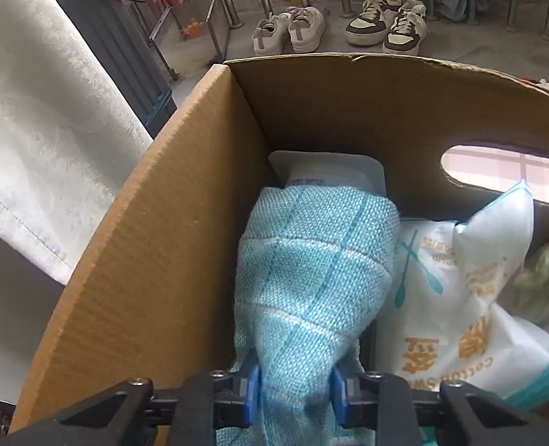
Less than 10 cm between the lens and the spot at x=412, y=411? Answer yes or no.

yes

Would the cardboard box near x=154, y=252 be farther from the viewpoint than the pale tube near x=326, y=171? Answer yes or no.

no

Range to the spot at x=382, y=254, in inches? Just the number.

5.4

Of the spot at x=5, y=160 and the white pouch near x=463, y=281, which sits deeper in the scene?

spot at x=5, y=160

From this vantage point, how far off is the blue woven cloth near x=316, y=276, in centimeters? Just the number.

13.4

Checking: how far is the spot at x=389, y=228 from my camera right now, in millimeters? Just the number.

142

